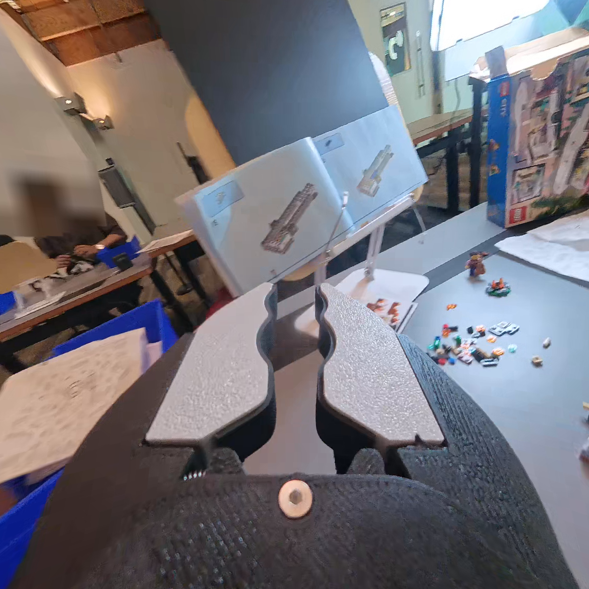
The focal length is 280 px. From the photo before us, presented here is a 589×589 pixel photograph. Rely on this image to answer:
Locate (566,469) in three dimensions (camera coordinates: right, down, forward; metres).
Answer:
(0.230, 0.149, 0.230)

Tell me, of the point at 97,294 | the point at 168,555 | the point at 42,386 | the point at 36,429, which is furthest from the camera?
the point at 97,294

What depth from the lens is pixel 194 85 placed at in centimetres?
31.7

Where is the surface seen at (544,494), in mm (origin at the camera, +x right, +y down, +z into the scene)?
(204, 164, 221)

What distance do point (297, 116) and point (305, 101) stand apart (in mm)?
24

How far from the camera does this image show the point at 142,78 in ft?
16.94

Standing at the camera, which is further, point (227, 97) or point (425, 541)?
point (227, 97)

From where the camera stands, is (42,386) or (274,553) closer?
(274,553)

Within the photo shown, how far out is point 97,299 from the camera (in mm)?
1552

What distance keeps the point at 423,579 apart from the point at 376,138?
0.48 metres

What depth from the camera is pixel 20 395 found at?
16.09 inches

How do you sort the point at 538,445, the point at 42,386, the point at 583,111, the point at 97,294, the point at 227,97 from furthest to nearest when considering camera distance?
the point at 97,294, the point at 583,111, the point at 42,386, the point at 227,97, the point at 538,445

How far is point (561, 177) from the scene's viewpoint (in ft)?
1.74

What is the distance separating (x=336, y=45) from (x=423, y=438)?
493 millimetres

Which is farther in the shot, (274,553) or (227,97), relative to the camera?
(227,97)

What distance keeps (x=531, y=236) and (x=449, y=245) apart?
0.13 meters

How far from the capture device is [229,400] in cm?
7.1

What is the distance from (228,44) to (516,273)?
1.697 feet

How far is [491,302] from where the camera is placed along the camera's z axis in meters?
0.42

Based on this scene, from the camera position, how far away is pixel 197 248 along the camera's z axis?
1734mm

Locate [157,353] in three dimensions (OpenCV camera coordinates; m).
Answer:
(-0.236, 0.104, 0.482)

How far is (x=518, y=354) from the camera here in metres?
0.34

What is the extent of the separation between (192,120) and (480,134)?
754mm
